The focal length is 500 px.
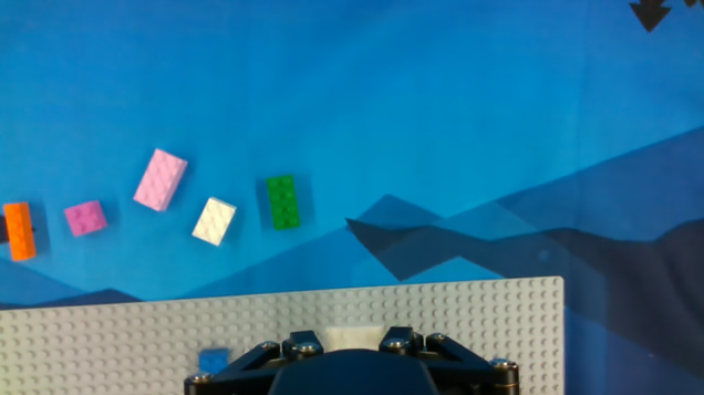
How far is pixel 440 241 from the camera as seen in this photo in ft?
1.037

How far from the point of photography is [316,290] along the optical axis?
0.312 meters

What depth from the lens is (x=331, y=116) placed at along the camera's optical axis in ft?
1.000

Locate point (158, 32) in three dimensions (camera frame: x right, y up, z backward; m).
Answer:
(-0.112, 0.095, -0.293)

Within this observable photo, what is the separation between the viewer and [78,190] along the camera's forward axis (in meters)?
0.296

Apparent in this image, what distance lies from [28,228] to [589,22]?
0.360 metres

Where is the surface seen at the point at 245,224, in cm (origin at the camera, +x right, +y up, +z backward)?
(-6.5, -1.6, -30.5)

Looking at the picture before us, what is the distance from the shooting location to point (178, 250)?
0.303 meters

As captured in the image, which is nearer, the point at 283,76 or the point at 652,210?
the point at 283,76

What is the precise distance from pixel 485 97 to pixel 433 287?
12.3 cm

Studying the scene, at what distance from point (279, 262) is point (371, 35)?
5.87 inches

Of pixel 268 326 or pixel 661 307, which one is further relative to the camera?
pixel 661 307

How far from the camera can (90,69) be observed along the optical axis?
0.292 meters

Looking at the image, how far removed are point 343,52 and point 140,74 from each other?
0.120 m

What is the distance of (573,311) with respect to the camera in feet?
1.072

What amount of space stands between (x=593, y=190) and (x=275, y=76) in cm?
21.4

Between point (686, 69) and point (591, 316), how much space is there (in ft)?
0.563

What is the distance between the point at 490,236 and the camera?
31.9 cm

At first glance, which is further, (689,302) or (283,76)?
(689,302)

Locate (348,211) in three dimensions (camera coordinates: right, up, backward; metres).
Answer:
(-0.002, -0.009, -0.310)

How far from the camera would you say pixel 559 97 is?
1.036 feet
